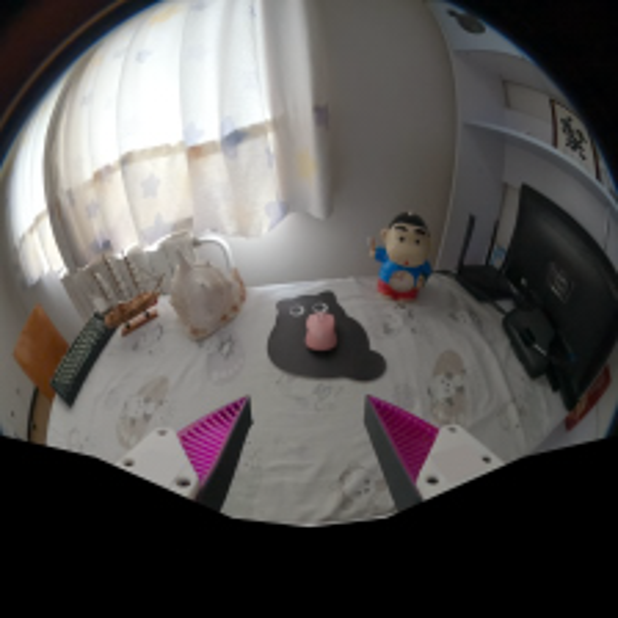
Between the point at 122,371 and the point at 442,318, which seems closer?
the point at 122,371

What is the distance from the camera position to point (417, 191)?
28.03 inches

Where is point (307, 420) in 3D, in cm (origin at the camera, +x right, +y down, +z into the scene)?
(-0.3, 19.6, 39.0)

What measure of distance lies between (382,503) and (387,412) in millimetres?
292

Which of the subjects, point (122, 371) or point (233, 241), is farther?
point (233, 241)

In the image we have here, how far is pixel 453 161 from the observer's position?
24.46 inches

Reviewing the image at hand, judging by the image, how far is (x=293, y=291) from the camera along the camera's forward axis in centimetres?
65.1

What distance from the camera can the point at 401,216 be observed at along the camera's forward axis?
1.663 ft

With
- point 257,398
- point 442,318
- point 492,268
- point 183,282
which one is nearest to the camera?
point 257,398

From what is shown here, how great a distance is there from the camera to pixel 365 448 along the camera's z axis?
346 millimetres

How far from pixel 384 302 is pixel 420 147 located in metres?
0.546

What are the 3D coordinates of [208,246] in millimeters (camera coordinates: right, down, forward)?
(-364, -220, 799)

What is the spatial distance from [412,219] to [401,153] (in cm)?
33.5

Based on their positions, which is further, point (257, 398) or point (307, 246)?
point (307, 246)

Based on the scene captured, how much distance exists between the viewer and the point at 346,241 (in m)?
0.840

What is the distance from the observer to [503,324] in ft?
1.651

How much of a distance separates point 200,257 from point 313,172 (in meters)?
0.517

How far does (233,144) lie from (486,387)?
840 mm

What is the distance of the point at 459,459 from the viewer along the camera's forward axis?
0.224 ft

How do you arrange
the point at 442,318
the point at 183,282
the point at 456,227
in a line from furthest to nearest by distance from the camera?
the point at 456,227, the point at 442,318, the point at 183,282

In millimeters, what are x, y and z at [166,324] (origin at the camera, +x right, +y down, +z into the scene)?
(-381, 43, 565)

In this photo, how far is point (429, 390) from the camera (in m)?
0.417

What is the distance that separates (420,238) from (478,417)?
0.406 m
